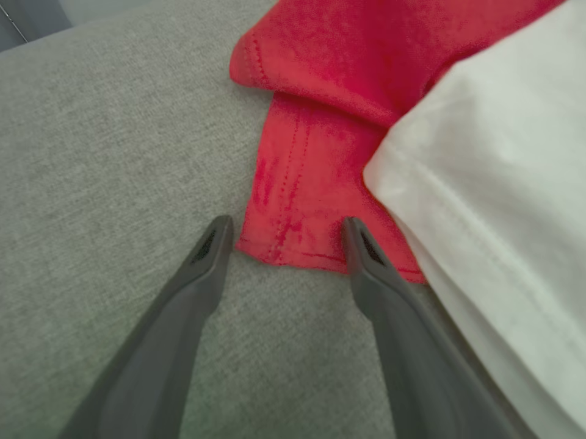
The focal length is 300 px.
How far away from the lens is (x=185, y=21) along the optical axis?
0.145 meters

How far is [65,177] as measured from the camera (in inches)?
3.93

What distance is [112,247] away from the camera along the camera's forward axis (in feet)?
0.308

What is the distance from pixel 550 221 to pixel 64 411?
0.140 metres

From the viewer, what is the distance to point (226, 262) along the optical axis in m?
0.090

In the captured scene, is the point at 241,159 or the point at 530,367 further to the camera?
the point at 241,159

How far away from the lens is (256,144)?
118mm

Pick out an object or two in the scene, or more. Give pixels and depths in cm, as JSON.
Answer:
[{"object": "garment", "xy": [328, 73], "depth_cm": 11.2}]

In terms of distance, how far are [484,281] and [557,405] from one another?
0.038 metres

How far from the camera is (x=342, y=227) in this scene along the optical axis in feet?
0.347

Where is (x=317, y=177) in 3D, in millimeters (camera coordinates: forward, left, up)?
(115, -9, 17)

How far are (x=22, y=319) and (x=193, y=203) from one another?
0.197ft

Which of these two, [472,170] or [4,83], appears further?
[4,83]

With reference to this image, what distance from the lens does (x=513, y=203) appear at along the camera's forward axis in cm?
8.4

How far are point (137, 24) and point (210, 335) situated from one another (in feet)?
0.503

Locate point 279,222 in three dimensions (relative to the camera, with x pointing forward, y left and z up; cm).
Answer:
(10.3, 0.5, -0.1)

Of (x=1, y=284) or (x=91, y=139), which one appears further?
(x=91, y=139)

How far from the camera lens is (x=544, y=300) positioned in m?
0.084
